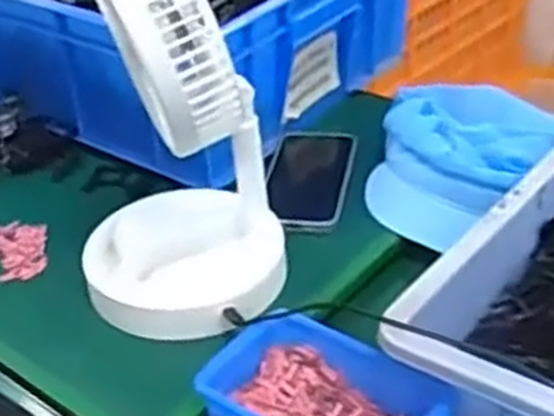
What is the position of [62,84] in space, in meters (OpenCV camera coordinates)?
(-0.207, -0.119, 0.860)

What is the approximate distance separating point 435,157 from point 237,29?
19.3cm

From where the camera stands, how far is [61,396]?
646 mm

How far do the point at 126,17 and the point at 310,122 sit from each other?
39.4cm

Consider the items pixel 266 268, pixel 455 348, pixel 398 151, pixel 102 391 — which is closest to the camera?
pixel 455 348

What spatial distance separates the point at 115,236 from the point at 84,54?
190 mm

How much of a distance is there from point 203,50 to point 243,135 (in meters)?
0.129

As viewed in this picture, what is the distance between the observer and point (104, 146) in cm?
86.8

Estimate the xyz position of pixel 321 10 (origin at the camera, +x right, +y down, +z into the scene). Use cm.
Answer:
(3.9, -18.1, 83.8)

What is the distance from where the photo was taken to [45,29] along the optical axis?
810 mm

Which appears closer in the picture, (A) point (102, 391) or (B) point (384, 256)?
(A) point (102, 391)

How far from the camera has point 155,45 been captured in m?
0.540

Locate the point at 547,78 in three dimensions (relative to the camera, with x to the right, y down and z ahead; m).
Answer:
(0.479, -0.230, 1.662)

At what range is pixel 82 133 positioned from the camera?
876 millimetres

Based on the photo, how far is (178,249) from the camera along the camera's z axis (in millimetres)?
716

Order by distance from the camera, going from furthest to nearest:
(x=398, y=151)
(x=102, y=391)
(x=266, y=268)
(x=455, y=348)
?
(x=398, y=151)
(x=266, y=268)
(x=102, y=391)
(x=455, y=348)

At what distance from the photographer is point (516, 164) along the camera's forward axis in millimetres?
756

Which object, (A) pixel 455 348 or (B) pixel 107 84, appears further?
(B) pixel 107 84

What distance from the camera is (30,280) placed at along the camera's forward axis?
2.418ft

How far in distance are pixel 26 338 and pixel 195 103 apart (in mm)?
257

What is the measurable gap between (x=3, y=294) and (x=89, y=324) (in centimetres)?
9.5

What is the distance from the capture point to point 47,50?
0.845 m
